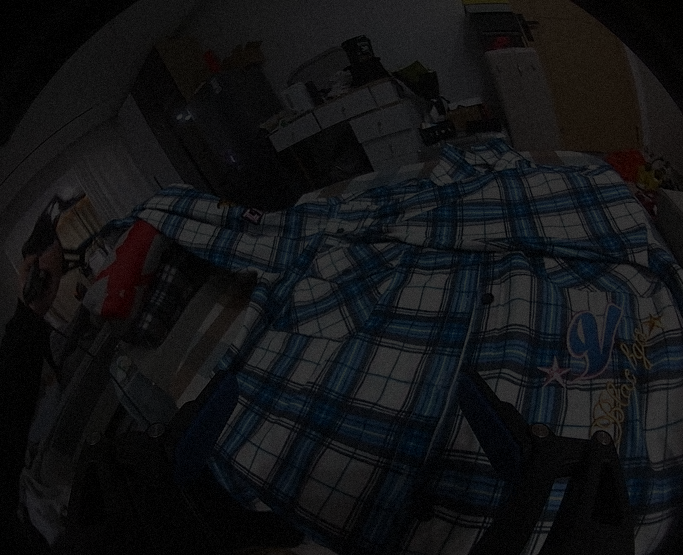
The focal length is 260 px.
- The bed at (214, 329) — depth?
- 370 mm, roughly.
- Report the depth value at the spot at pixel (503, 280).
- Approximately 201 mm.
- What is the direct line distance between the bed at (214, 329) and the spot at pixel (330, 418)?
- They're about 270 mm apart.
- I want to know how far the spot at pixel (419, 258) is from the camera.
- The depth is 286 mm.
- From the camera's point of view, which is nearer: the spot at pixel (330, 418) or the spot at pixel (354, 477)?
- Closer: the spot at pixel (354, 477)
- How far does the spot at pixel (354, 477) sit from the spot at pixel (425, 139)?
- 1228 mm or so.
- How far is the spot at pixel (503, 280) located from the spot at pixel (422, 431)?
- They're about 141 mm apart.
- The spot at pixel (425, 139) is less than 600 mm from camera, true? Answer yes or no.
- no
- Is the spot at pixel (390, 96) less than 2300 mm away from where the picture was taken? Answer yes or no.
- yes
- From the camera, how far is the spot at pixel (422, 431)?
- Somewhere near 152 mm.
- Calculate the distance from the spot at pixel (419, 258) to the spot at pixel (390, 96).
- Just about 1309 mm.
